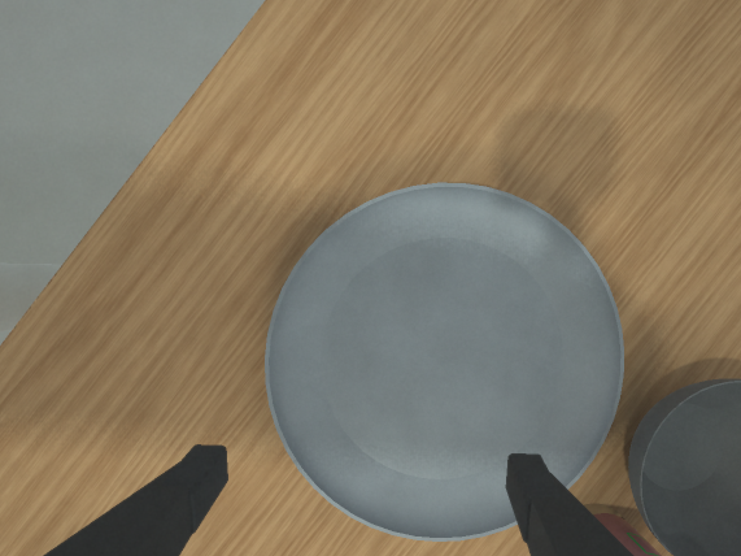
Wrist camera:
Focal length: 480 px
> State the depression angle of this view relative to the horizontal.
Approx. 89°.
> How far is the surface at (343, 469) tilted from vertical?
Approx. 65°.
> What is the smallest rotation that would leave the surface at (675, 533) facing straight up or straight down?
Approx. 63°.
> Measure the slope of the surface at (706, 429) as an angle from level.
Approx. 0°.
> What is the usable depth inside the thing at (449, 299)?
Approx. 2.2 centimeters.
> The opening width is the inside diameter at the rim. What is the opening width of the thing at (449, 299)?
Approx. 23.6 centimeters.
